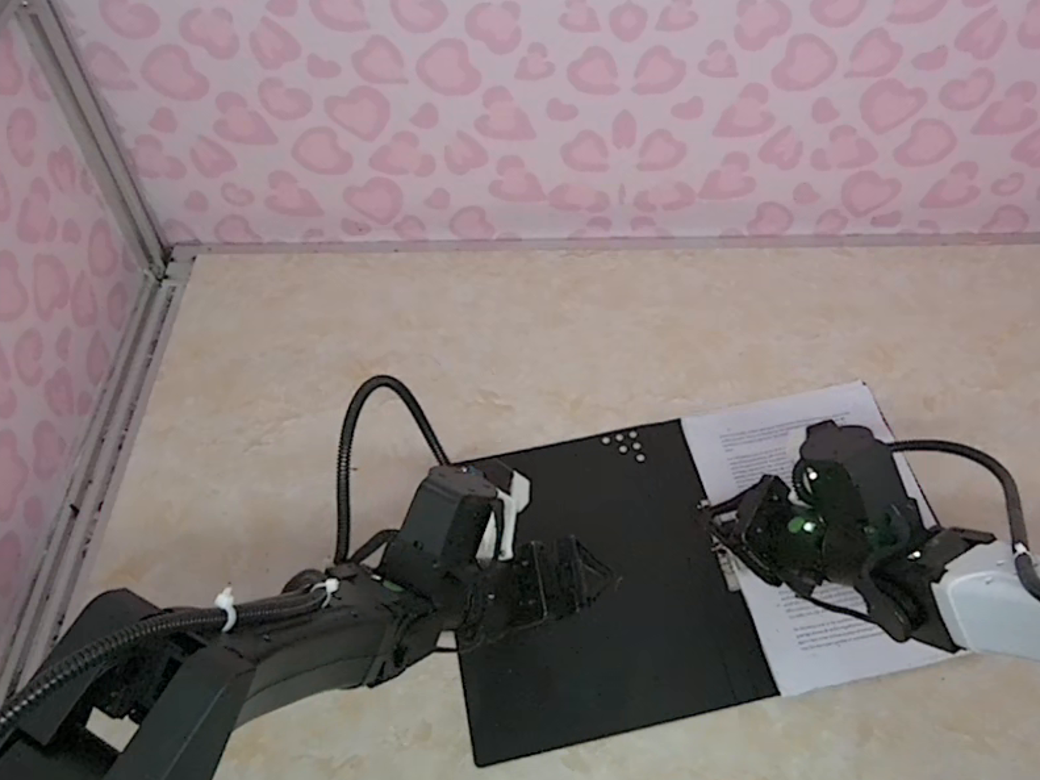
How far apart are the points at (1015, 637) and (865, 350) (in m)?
0.56
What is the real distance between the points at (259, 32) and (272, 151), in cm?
16.0
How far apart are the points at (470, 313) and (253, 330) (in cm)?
25.7
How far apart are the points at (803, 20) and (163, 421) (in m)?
0.81
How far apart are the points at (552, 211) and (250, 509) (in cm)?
50.6
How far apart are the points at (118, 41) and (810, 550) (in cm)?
86.5
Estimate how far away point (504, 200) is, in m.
1.22
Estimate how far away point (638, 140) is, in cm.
115.5
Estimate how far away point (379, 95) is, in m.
1.11
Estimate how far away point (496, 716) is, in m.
0.87
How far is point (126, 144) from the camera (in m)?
1.15
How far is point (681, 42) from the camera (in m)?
1.06
